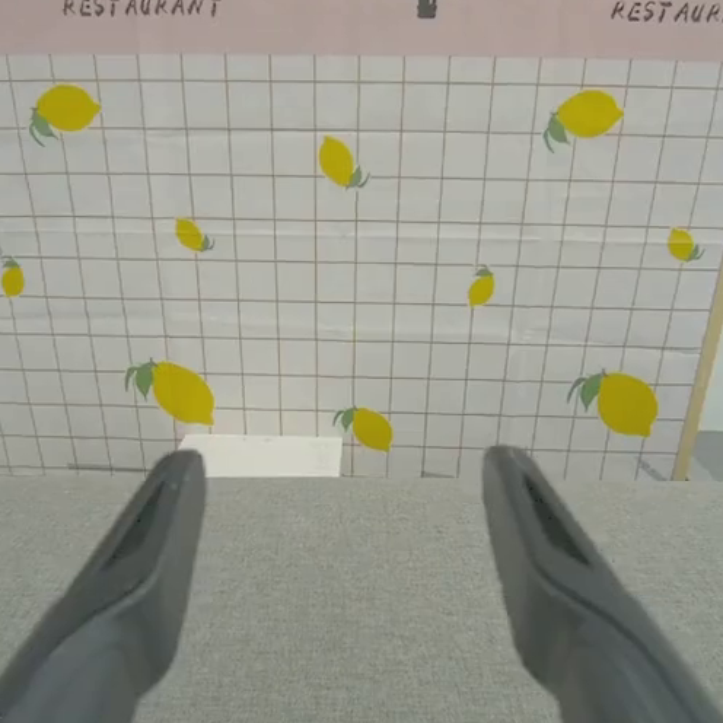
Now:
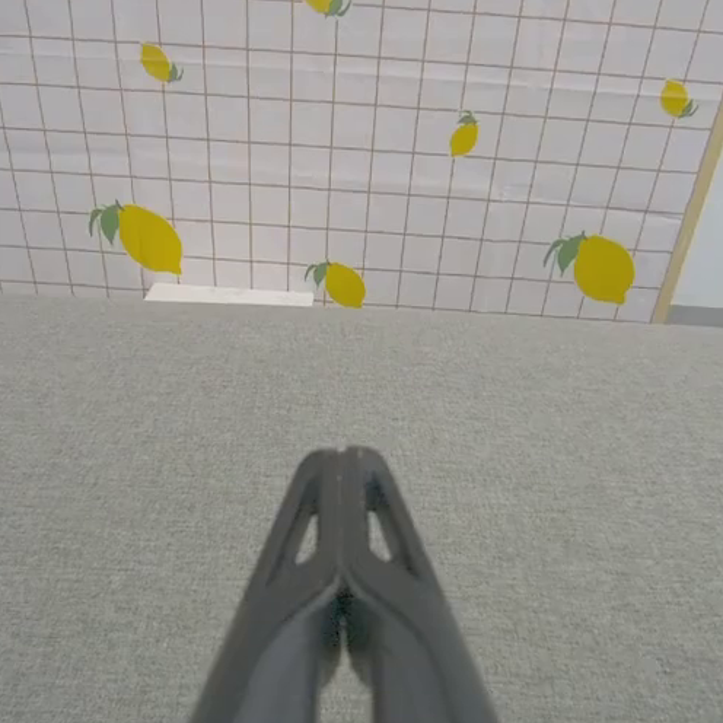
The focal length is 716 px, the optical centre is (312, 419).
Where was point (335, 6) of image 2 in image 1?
[355, 179]
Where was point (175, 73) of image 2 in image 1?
[207, 243]
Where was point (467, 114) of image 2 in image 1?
[483, 267]
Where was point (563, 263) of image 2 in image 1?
[586, 399]
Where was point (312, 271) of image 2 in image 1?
[340, 417]
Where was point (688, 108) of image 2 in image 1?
[695, 252]
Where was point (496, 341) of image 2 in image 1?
hidden
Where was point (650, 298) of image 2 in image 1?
[676, 429]
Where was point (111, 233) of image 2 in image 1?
[145, 389]
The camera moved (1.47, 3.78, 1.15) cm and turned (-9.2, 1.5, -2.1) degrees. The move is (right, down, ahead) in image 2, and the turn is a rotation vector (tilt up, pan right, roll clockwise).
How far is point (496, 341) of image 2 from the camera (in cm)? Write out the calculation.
In image 1: hidden, so can't triangulate
Depth by eye ≈ 40.7 cm
